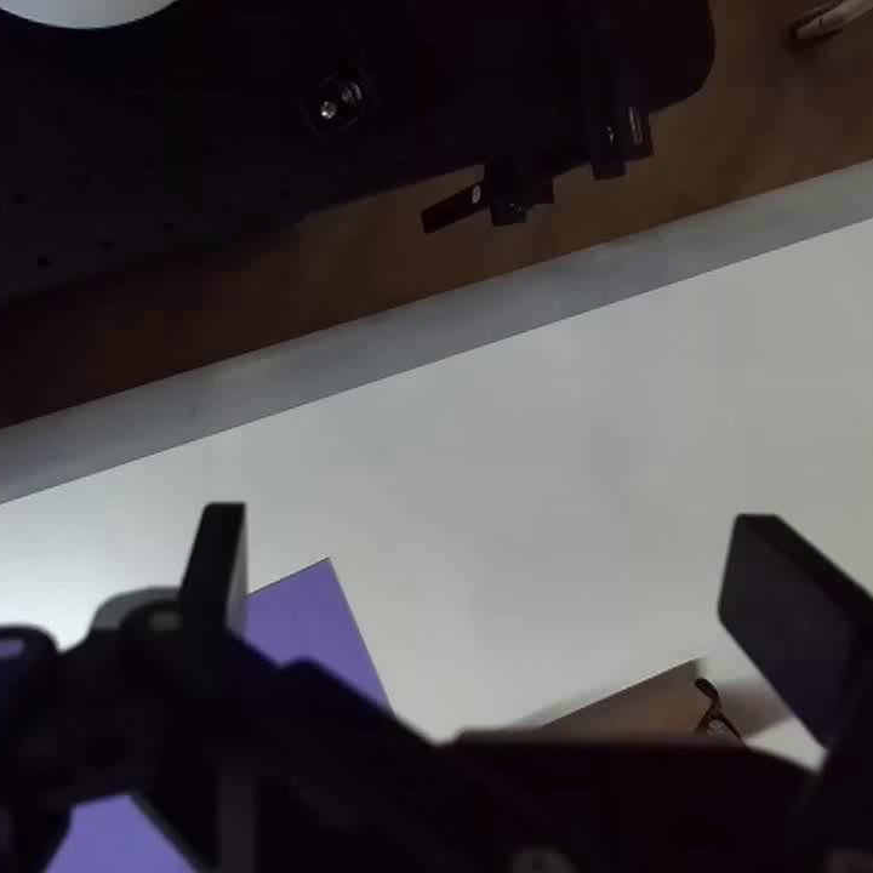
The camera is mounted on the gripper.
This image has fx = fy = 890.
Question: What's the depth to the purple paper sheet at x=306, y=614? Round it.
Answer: 0.49 meters.

